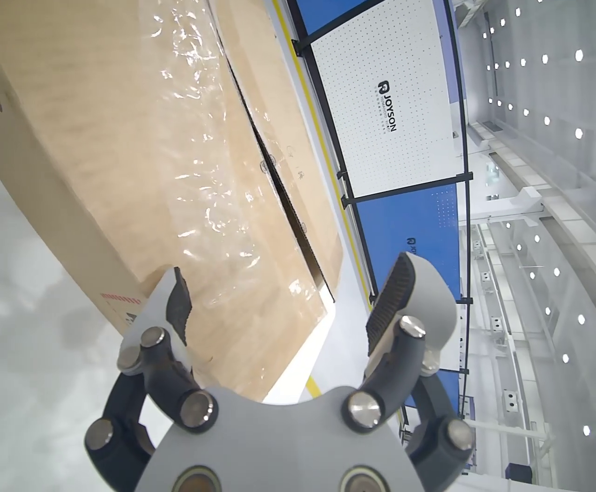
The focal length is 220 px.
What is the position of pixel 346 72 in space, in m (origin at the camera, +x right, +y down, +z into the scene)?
(0.469, -1.556, 1.875)

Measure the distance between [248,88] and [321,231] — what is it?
5.81 inches

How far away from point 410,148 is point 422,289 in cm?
234.2

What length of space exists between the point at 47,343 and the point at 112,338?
0.052 metres

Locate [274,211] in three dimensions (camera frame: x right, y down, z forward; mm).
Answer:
(-14, -29, 176)

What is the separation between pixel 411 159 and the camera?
6.606ft

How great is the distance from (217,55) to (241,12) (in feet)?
0.242

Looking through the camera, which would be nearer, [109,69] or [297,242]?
[109,69]

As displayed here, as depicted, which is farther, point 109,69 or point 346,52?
point 346,52

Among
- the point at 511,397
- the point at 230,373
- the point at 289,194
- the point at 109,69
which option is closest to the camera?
the point at 109,69

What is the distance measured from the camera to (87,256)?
4.81 inches

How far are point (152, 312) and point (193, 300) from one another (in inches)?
1.54

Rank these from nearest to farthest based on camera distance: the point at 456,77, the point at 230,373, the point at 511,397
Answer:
the point at 230,373, the point at 456,77, the point at 511,397

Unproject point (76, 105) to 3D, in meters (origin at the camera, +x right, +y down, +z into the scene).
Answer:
(-0.093, -0.063, 0.087)

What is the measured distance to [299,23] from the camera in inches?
70.60

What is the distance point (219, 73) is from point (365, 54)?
228.0 centimetres

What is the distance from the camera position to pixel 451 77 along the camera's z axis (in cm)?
157.5

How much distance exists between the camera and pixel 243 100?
157mm

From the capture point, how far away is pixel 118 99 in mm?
99

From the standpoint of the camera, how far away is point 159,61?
0.110 meters

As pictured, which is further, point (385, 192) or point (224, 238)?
point (385, 192)

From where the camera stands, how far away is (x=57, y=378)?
7.29 inches

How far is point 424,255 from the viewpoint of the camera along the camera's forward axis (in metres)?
2.461
